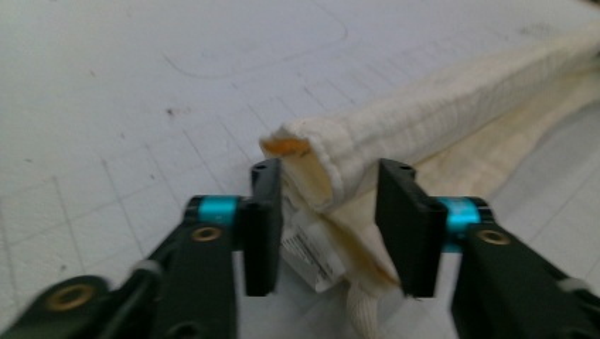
**Looking at this photo, what's the depth of the small sewn-in label at (312, 247)? A rough figure will do. Say it as you would aloud.**
Eleven centimetres.

**Looking at this photo, what's the depth of the spot at pixel (45, 191)? A rough figure will do. Say it as you would aloud.**
Thirteen centimetres.

**Looking at this photo, what's the depth of the spot at pixel (261, 38)? A rough figure will do. Say it as you would aloud.**
Twenty-three centimetres.

**Looking at this photo, what's the depth of the spot at pixel (480, 14)? A rough figure will do. Say it as you would aloud.**
Thirty-two centimetres.

**Looking at this photo, what's the depth of the spot at pixel (229, 123)? A rough figure will do. Say it as you would aloud.**
Seventeen centimetres.

